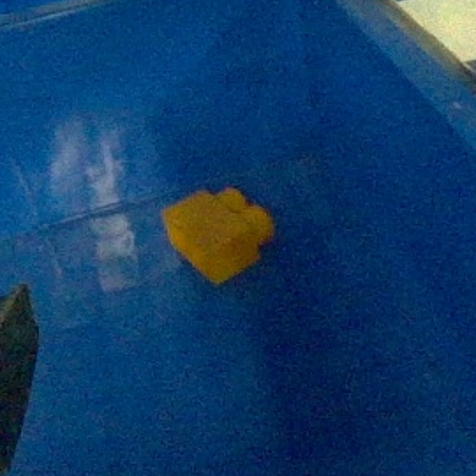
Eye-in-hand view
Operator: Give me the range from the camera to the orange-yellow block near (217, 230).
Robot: approximately 47.8 cm
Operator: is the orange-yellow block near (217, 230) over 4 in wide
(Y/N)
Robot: N
